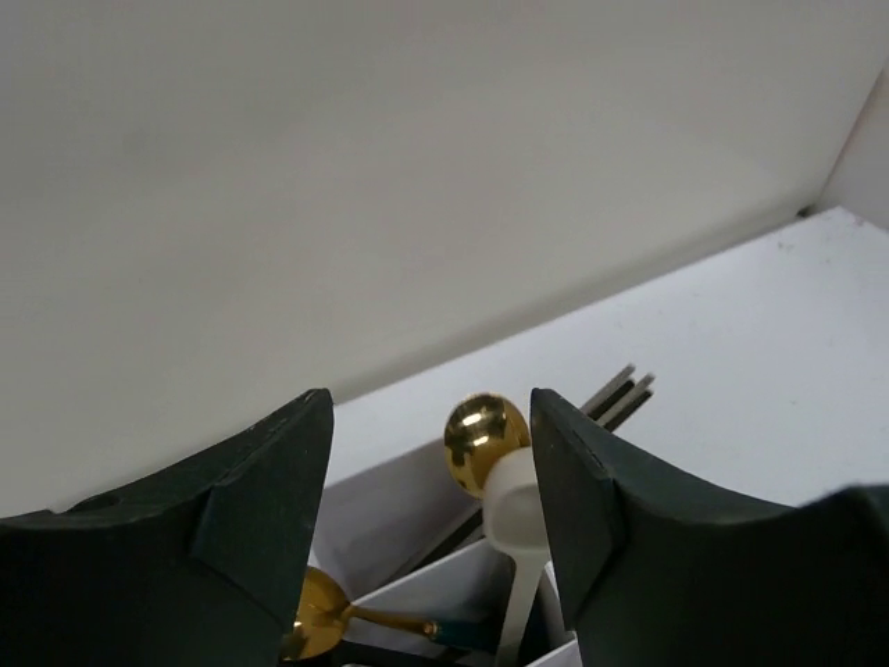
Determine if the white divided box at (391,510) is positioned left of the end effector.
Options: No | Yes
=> Yes
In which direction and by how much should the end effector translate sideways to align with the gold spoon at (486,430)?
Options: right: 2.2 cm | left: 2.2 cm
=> right: 2.2 cm
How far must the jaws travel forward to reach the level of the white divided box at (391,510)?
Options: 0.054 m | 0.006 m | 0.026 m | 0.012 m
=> 0.026 m
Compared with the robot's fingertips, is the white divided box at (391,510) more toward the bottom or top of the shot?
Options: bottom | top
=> bottom
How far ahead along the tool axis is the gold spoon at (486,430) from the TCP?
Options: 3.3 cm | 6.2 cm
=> 3.3 cm
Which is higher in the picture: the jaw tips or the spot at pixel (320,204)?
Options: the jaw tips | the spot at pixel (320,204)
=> the spot at pixel (320,204)
